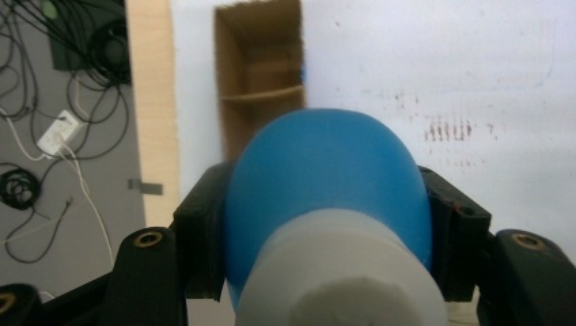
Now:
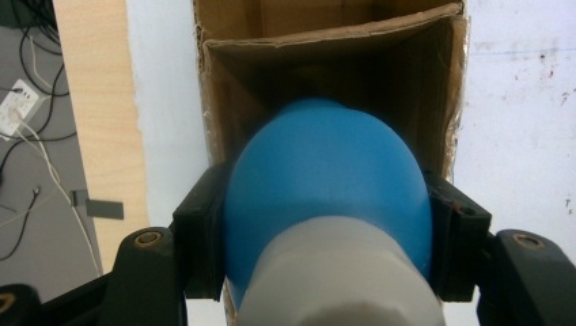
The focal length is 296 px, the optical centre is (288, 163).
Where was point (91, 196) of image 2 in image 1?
[143, 180]
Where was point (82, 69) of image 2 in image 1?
[144, 104]
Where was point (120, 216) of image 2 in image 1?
[160, 193]
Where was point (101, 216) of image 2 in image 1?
[148, 193]
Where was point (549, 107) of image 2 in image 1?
[404, 124]
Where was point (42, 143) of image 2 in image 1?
[77, 161]
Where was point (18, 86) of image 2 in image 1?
[63, 115]
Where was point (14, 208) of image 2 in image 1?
[48, 216]
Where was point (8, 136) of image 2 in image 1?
[51, 155]
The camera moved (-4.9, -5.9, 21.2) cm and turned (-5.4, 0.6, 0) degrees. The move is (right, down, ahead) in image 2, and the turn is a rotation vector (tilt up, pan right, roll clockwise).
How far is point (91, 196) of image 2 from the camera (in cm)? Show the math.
In image 1: (143, 180)
Lens distortion: small
Without the rotation = (143, 180) rotated by (5.4, -0.6, 0) degrees = (139, 152)
Parallax in x = 139 - 91 = 48 px
Pixels from centre = 139 - 288 = -149 px
Depth = (focal length * move right - pixels from centre * move ahead) / parallax = (296 * (-4.9) - (-149) * 21.2) / 48 = (-1450.4 - (-3158.8)) / 48 = 1708.4 / 48 = 35.6 cm
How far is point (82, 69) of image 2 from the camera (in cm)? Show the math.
In image 1: (144, 104)
Lens distortion: small
Without the rotation = (144, 104) rotated by (5.4, -0.6, 0) degrees = (137, 74)
Parallax in x = 137 - 82 = 55 px
Pixels from centre = 137 - 288 = -151 px
Depth = (focal length * move right - pixels from centre * move ahead) / parallax = (296 * (-4.9) - (-151) * 21.2) / 55 = (-1450.4 - (-3201.2)) / 55 = 1750.8 / 55 = 31.8 cm
